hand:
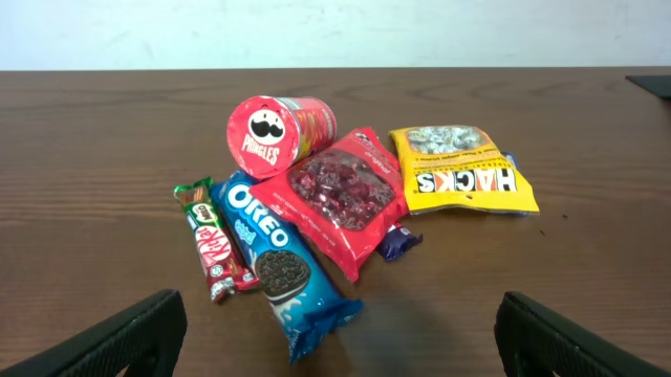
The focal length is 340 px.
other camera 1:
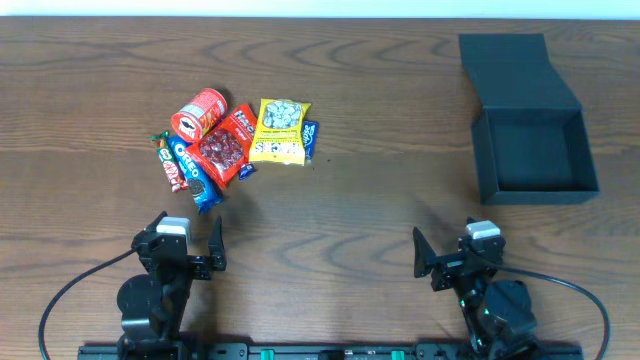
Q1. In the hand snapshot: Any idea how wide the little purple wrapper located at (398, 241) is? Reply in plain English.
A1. Width-wise, the little purple wrapper located at (398, 241) comes in at 3.2 cm.

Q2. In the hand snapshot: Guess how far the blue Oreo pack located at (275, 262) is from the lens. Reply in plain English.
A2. Measured from the camera, the blue Oreo pack located at (275, 262) is 23.2 cm away.

